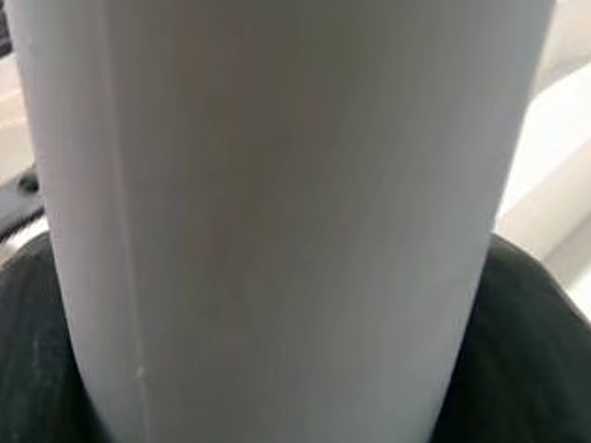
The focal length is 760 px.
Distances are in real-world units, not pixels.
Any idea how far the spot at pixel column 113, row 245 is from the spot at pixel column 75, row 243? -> About 0.4 centimetres.
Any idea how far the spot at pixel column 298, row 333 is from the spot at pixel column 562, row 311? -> About 2.5 centimetres.
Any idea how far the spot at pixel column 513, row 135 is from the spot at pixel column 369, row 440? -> About 2.7 centimetres.
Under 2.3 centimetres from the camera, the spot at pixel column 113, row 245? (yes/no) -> No
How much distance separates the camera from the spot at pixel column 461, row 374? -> It's 6.7 centimetres away.
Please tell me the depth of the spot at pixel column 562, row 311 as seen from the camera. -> Estimated at 6.8 centimetres.
